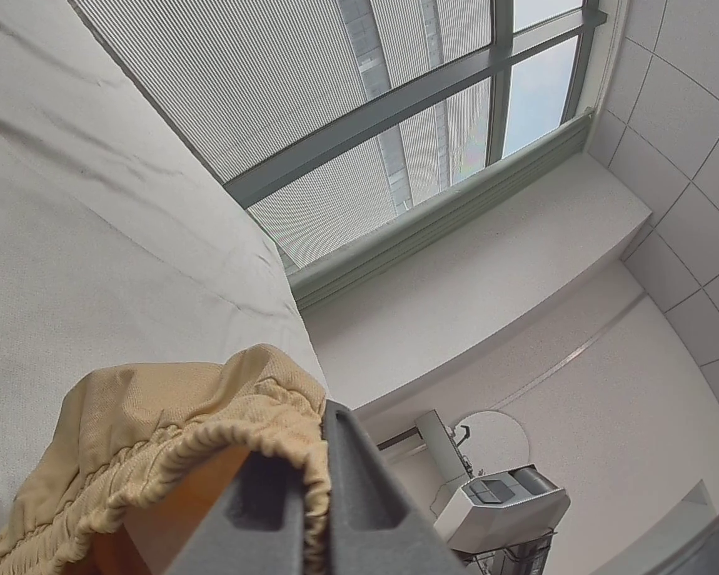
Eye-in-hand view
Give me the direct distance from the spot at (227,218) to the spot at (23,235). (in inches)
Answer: about 35.1 inches
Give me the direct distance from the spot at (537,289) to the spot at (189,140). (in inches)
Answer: about 89.8 inches
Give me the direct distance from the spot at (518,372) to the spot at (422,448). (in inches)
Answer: about 39.3 inches
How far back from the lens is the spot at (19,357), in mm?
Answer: about 210 millimetres
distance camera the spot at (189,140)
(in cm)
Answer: about 114.7 centimetres
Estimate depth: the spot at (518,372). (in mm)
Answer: about 2646 millimetres
